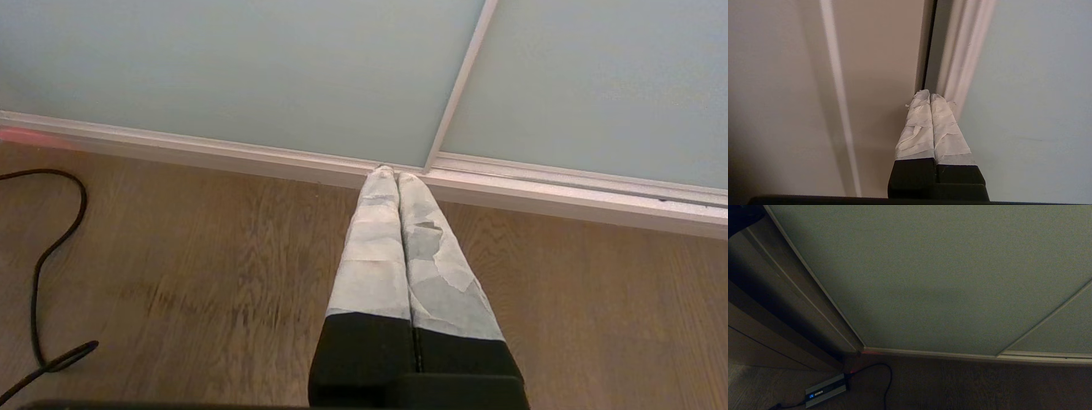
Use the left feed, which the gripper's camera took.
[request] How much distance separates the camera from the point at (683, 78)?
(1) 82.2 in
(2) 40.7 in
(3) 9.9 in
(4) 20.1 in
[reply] 4
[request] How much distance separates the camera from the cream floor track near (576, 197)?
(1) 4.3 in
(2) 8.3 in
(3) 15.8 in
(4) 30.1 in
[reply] 4
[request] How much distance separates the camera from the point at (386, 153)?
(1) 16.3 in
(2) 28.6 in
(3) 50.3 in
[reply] 2
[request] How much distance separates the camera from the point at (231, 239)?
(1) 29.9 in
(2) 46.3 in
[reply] 1
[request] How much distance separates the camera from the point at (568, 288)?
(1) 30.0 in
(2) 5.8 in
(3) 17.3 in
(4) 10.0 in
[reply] 1
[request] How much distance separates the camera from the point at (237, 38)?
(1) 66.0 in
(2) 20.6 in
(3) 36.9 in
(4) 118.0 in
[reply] 2
